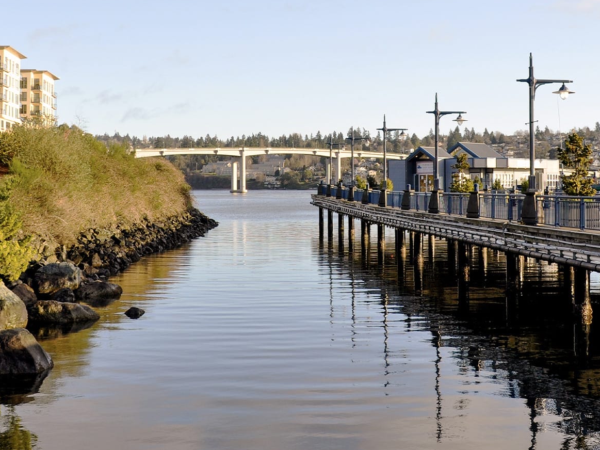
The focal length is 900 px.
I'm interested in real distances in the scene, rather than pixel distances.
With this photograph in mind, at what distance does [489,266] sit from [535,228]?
15272mm

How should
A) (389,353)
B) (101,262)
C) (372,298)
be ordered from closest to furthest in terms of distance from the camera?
1. (389,353)
2. (372,298)
3. (101,262)

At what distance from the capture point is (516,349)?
21.8 meters

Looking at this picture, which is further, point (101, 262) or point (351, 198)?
point (351, 198)

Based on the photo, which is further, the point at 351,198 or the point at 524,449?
the point at 351,198

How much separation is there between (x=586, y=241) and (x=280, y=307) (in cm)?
990

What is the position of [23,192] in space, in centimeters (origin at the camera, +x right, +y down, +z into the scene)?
(-1153, -136, 3728)

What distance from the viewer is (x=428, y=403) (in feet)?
53.8

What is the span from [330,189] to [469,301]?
1897 inches

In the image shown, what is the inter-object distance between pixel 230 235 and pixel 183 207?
1049 cm

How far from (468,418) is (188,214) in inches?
2447

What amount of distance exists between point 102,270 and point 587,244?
69.6 ft

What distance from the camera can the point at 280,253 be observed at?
51.6 meters

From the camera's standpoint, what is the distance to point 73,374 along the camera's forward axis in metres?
18.7

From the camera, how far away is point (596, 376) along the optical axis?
60.9 ft

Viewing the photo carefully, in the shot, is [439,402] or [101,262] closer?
[439,402]

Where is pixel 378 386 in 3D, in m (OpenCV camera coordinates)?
(1.54, 3.15, 17.78)

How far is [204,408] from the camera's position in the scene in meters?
15.8

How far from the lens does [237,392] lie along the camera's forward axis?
16.9 meters

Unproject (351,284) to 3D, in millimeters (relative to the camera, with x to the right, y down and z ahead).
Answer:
(2025, 2365, 36033)

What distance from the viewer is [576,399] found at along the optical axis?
1671 cm

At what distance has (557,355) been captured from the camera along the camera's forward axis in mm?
20926

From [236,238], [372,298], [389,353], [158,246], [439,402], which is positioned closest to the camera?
[439,402]
